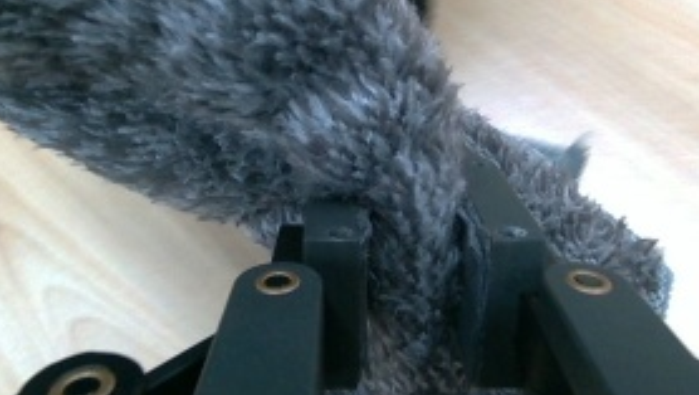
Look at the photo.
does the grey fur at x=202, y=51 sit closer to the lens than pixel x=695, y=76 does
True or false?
true
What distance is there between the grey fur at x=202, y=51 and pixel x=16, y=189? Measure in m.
0.146 metres
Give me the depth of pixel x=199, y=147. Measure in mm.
95 millimetres
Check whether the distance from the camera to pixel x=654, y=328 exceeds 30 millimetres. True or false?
true
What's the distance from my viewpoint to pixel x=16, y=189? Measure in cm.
18.9 centimetres
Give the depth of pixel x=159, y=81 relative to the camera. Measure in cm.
8.3 centimetres
